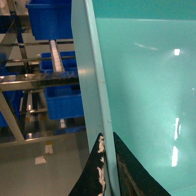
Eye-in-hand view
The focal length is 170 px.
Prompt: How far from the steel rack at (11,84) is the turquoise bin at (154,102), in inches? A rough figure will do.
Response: 19 inches

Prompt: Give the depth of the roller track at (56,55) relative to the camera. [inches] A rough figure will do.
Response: 28 inches

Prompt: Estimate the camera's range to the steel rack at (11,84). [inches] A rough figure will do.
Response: 21 inches

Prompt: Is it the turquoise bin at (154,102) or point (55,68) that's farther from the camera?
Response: point (55,68)

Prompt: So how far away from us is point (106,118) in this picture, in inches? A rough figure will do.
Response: 3 inches

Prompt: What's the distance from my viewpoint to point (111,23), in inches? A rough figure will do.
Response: 9 inches

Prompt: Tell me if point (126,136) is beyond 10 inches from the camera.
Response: no

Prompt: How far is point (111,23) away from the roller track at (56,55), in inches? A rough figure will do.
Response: 21 inches

